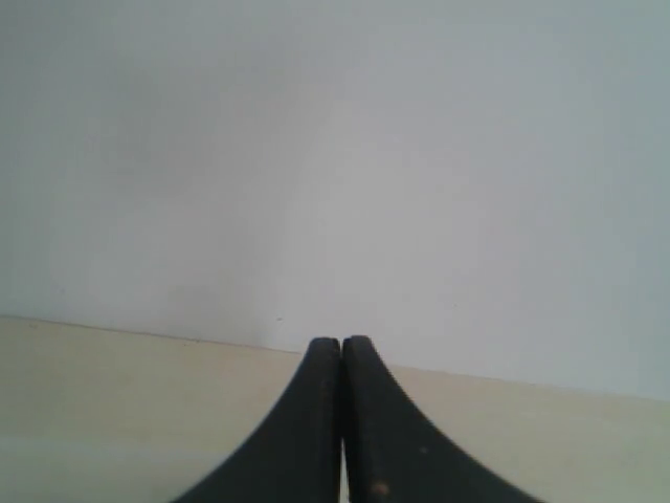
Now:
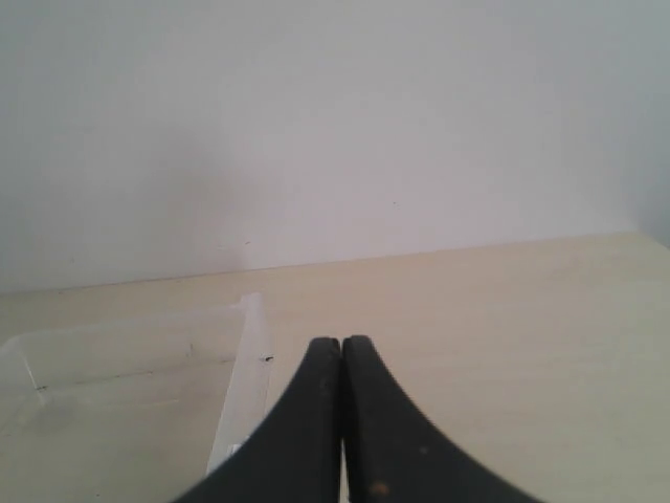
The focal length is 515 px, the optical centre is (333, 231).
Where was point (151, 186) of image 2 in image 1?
[188, 240]
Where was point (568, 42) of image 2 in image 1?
out of view
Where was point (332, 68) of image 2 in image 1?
[446, 169]
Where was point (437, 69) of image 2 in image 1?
[560, 200]
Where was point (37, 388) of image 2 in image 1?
out of view
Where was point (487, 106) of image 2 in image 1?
[598, 250]
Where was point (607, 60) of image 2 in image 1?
out of view
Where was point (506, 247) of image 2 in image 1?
[560, 393]
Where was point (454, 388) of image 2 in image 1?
out of view
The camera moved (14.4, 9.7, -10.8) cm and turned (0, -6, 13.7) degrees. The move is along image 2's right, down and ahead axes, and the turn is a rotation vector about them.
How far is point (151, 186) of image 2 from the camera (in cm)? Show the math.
Match in image 1: (188, 240)
Lens distortion: small
Without the rotation = (188, 240) rotated by (0, 6, -13.7) degrees = (250, 267)
Parallax in x = 250 - 151 = 99 px
Pixels from centre = 250 - 333 = -83 px
Depth = (focal length × move right - pixels from centre × move ahead) / parallax = (515 × 14.4 - (-83) × (-10.8)) / 99 = (7416 - 896.4) / 99 = 6519.6 / 99 = 65.9 cm
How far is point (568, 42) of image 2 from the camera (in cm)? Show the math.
Match in image 1: out of view, so can't triangulate
Depth by eye ≈ 58.8 cm
